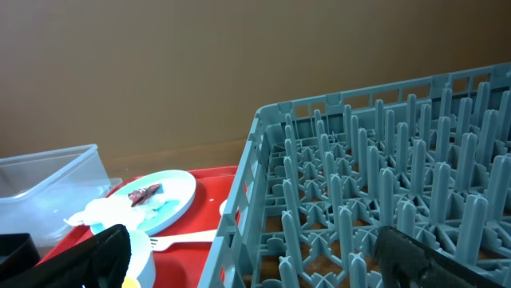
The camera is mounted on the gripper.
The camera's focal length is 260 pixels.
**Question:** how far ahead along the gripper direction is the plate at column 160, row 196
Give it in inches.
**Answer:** It's 12.0 in.

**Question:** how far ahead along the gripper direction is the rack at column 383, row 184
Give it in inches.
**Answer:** It's 6.3 in.

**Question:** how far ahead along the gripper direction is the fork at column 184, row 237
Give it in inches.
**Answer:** It's 7.9 in.

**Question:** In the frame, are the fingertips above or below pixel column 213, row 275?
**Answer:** The fingertips appear above pixel column 213, row 275 in the frame.

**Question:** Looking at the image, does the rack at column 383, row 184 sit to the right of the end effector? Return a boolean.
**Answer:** true

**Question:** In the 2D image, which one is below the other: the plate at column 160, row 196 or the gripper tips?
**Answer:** The gripper tips appear below the plate at column 160, row 196 in the 2D image.

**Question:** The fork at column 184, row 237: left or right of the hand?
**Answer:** Left.

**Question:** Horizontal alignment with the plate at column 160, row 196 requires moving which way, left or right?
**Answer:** Left, that's it.

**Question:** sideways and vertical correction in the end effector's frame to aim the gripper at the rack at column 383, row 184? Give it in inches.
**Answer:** The sideways and vertical offset from the gripper's axis to the rack at column 383, row 184 is 5.4 in to the right and 3.2 in down.

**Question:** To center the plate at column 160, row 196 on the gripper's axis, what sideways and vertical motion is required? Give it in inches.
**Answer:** It's 6.6 in to the left and 8.0 in down.

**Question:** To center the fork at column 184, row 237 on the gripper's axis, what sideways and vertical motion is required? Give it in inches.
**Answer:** The sideways and vertical offset from the gripper's axis to the fork at column 184, row 237 is 3.8 in to the left and 7.7 in down.

